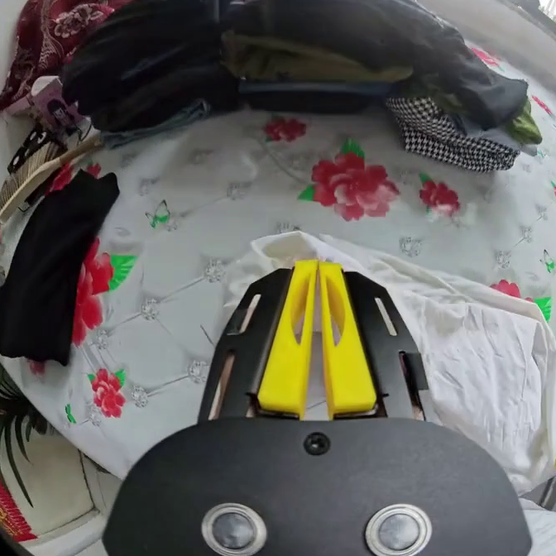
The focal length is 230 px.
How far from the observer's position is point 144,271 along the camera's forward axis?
34.0 cm

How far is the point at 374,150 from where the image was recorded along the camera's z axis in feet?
1.16

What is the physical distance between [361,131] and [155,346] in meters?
0.50

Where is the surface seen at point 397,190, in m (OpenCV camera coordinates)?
(0.190, -0.142, 0.326)

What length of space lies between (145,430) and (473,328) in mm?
499

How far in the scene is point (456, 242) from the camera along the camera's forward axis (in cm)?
29.1

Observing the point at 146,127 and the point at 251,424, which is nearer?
the point at 251,424

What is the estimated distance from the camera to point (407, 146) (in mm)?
331

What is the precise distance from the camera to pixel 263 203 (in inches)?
13.61

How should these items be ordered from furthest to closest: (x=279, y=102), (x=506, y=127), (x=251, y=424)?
1. (x=279, y=102)
2. (x=506, y=127)
3. (x=251, y=424)

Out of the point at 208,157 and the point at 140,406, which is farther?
the point at 208,157

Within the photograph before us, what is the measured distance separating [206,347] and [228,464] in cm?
27.3

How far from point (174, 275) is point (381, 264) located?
29.5 centimetres

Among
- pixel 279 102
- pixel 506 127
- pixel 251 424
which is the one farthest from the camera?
pixel 279 102

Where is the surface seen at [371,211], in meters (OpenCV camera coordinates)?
(0.139, -0.101, 0.322)

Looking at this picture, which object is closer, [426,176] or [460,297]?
[460,297]

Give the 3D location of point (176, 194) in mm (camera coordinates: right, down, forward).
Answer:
(-177, -137, 369)

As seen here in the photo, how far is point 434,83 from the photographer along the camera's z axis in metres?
0.22

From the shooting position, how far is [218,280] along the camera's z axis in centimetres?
32.2

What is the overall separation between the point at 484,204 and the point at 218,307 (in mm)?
485

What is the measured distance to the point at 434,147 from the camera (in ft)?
1.02

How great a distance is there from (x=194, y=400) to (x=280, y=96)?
0.52m

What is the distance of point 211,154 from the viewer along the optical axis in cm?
38.6
